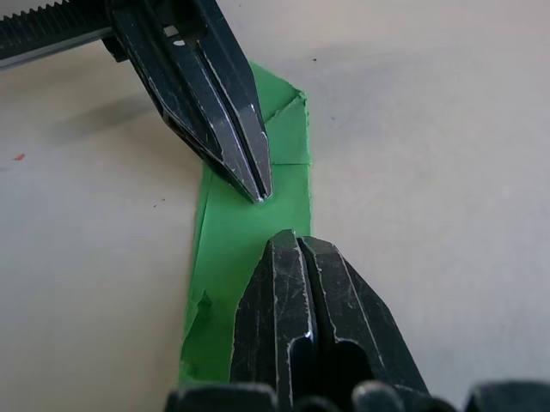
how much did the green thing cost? can't tell from a photo
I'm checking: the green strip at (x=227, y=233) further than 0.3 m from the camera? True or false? false
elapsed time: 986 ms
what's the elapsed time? 986 ms
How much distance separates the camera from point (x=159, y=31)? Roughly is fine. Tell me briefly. The camera is separated from point (x=159, y=31) by 0.10 m.
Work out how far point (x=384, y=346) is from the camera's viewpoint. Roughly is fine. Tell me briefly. In camera coordinates, point (x=384, y=346) has a depth of 0.06 m.
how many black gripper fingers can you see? there are two black gripper fingers.
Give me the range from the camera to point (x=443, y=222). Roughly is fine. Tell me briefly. Point (x=443, y=222) lies at roughly 0.11 m from the camera.
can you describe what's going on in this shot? two worn black gripper fingers are reaching in over a flat green piece that looks like paper or tape. it's lying on a plain, pale surface with a few tiny specks on it.
